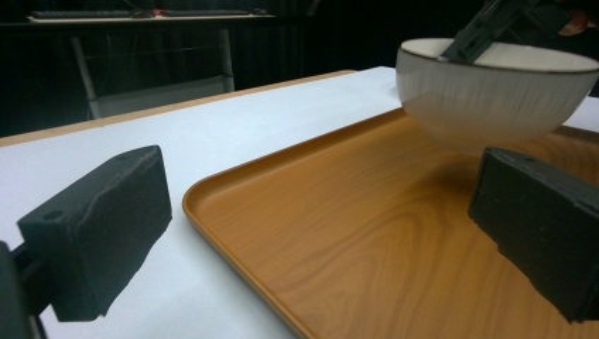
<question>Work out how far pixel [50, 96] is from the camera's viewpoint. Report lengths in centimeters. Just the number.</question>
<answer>144.6</answer>
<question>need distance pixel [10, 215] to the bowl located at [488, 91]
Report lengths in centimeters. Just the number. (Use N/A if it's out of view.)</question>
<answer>31.9</answer>
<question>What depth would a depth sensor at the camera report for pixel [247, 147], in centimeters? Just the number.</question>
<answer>31.6</answer>
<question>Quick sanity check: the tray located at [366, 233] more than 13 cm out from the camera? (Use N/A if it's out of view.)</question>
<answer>yes</answer>
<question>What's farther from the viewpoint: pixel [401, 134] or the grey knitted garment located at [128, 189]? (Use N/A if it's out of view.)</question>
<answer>N/A</answer>
